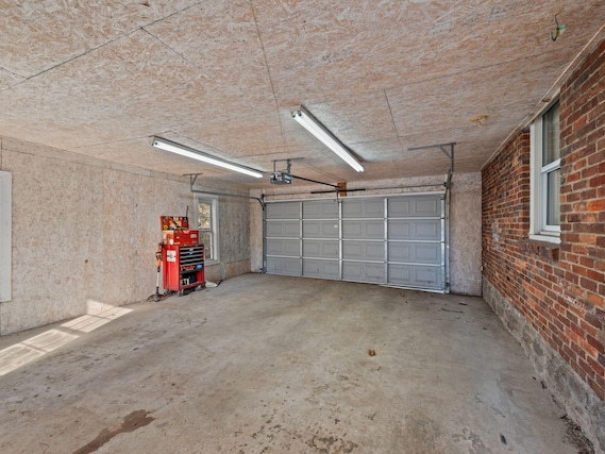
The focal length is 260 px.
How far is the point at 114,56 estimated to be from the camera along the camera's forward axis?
1.75 m

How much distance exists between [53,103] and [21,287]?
2.75 metres

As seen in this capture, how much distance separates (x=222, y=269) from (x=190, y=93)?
5.74 m

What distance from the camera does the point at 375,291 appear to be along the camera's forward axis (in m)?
5.89

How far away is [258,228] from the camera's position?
833 centimetres

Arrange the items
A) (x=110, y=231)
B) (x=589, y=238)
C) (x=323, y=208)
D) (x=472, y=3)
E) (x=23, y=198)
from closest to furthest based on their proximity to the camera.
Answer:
(x=472, y=3) → (x=589, y=238) → (x=23, y=198) → (x=110, y=231) → (x=323, y=208)

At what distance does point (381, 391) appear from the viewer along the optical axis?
229cm

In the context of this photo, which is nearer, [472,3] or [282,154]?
[472,3]

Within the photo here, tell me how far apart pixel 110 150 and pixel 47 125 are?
0.98 metres

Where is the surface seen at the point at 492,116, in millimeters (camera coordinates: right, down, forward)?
(1996, -1158, 2715)

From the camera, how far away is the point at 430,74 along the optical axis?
1.96 m

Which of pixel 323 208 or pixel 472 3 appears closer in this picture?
pixel 472 3

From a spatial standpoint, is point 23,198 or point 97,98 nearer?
point 97,98

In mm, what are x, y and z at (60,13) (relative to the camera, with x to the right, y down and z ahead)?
(-1267, -1117, 1388)

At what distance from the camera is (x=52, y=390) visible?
7.70 ft

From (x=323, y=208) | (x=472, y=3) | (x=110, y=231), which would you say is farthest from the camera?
(x=323, y=208)

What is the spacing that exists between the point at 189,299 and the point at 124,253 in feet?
4.77

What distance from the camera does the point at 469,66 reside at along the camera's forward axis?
6.09 ft

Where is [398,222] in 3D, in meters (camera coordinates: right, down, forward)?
(2.37, -0.10, 6.45)

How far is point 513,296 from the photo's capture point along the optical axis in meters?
3.41

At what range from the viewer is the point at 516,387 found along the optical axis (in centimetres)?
231

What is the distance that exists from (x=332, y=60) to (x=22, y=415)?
3509 mm

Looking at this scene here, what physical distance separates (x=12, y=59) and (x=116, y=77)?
0.58m
